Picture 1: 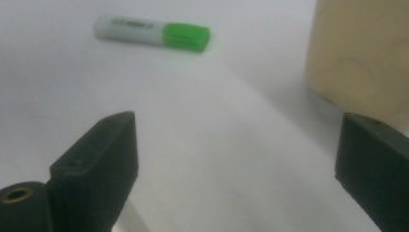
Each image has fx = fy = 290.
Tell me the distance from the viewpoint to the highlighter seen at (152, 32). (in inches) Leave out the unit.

11

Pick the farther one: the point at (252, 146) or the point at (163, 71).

point at (163, 71)

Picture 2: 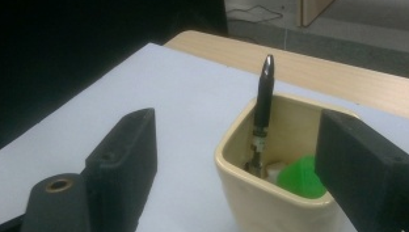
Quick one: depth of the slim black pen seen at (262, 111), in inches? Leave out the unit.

8

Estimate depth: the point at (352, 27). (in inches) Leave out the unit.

64

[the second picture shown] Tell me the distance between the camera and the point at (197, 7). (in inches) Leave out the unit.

52

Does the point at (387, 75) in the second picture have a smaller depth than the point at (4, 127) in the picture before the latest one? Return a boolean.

false

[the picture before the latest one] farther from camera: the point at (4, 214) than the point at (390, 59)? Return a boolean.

false

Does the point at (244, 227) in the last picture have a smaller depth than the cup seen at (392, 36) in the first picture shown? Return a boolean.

false

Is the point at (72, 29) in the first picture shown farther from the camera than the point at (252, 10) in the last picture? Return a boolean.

false

